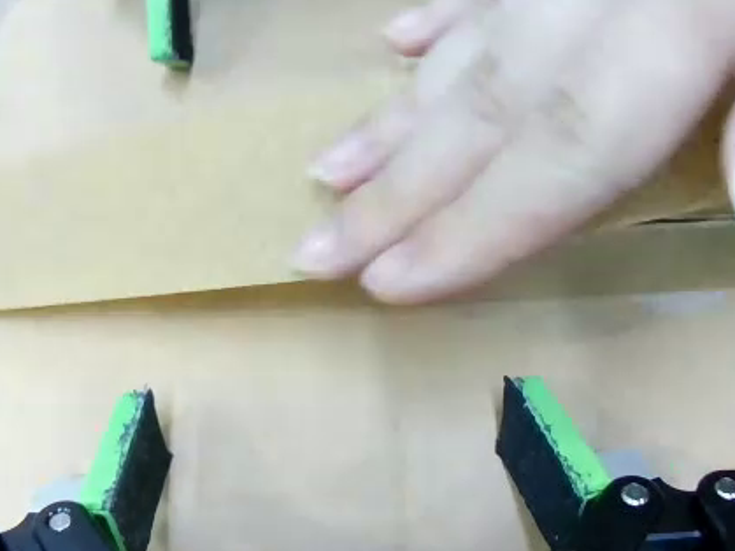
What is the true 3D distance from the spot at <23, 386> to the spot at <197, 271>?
2.5 inches
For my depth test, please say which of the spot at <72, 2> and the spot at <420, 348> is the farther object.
The spot at <72, 2>
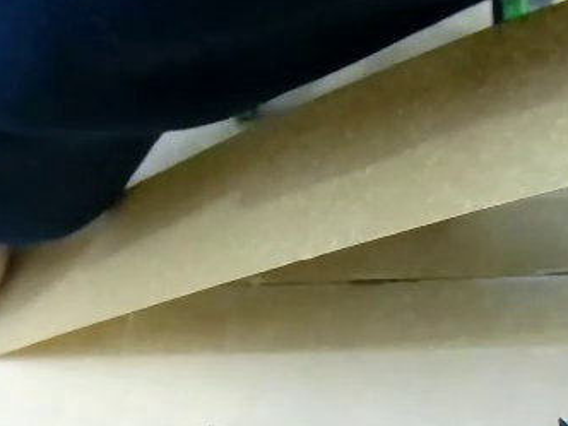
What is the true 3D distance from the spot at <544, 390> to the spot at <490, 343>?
0.8 inches
